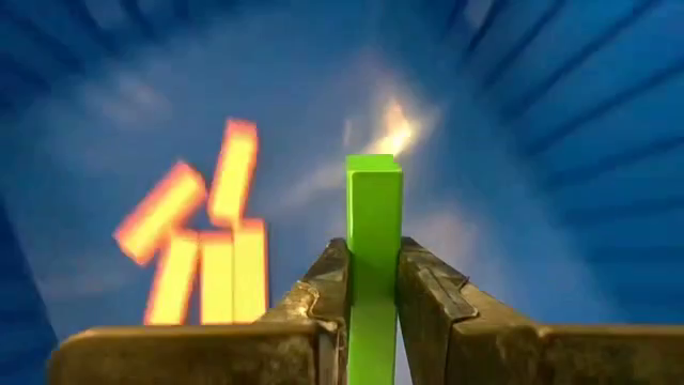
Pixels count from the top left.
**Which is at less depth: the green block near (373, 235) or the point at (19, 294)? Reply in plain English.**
Should be the green block near (373, 235).

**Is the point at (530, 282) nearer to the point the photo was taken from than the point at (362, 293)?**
No

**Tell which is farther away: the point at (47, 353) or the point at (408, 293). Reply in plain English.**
The point at (47, 353) is more distant.

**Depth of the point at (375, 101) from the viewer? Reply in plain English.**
That's 0.294 m.

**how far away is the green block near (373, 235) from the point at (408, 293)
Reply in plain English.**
About 0.017 m apart.

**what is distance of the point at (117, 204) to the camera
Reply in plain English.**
Maybe 0.275 m.

